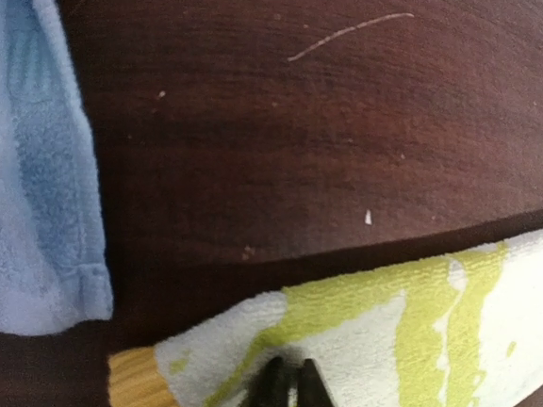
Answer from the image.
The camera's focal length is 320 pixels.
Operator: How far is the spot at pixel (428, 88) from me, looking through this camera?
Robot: Roughly 0.099 meters.
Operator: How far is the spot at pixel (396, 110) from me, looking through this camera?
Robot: Roughly 0.097 meters.
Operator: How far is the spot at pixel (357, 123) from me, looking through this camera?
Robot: Roughly 0.093 meters.
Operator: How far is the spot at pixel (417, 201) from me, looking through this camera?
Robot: Roughly 0.102 meters.
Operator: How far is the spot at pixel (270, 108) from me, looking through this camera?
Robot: Roughly 0.086 meters.
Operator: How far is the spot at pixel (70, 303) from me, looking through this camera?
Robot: Roughly 0.064 meters.
